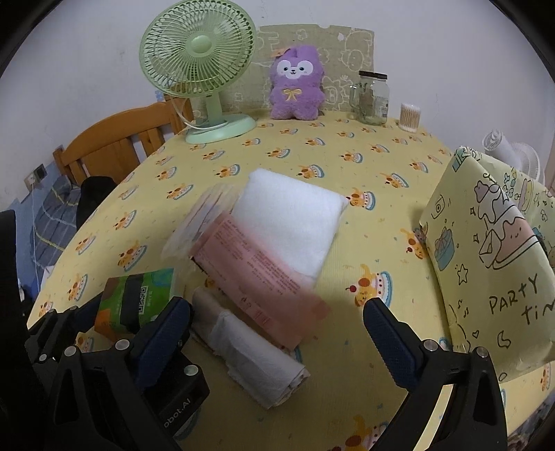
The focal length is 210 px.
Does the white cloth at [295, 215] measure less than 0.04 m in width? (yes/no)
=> no
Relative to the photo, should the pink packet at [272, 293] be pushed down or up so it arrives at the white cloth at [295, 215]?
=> up
